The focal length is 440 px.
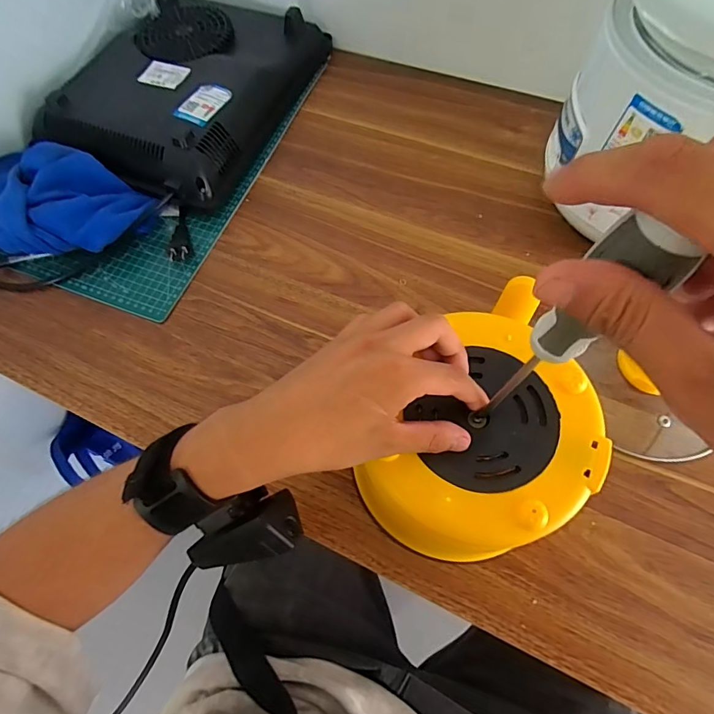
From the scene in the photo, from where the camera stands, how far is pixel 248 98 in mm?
528

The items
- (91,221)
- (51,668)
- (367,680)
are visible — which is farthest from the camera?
(91,221)

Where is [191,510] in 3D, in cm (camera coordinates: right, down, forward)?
(-8.7, 8.1, 22.7)

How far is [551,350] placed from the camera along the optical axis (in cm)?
19.1

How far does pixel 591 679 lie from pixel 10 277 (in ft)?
2.222

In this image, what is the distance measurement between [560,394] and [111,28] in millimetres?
747

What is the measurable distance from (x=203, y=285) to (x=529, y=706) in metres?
0.551

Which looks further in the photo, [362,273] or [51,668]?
[362,273]

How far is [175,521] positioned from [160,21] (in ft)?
2.274

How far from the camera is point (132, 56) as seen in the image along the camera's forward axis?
569 millimetres

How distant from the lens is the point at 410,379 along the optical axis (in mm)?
238

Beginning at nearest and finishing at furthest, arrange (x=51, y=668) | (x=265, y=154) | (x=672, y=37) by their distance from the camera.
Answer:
(x=51, y=668)
(x=672, y=37)
(x=265, y=154)

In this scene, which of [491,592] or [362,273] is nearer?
[491,592]

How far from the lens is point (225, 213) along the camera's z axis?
52.1cm

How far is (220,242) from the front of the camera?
0.506 meters

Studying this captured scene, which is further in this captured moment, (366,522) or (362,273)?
(362,273)

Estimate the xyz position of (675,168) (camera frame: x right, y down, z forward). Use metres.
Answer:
(0.079, -0.047, 0.113)

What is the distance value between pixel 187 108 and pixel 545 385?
49.7 cm

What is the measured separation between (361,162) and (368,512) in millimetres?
418

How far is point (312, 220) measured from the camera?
514mm

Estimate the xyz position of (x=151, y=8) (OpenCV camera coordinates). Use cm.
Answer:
(-29.2, -49.2, 62.4)

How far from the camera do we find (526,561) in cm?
35.6

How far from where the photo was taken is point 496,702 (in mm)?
453
